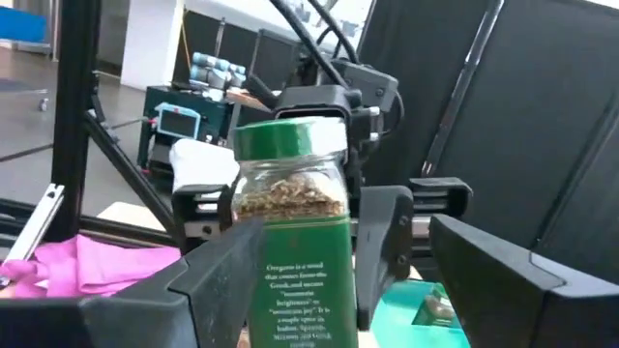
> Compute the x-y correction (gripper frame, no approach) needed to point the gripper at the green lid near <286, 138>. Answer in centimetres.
It's 1.9 cm left and 2.9 cm up in the gripper's frame.
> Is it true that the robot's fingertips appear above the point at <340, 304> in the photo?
Yes.
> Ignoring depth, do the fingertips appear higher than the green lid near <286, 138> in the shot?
No.
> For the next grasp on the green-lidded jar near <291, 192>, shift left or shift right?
Left, that's it.
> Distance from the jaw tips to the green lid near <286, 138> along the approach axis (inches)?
I'd say 0.5 in.
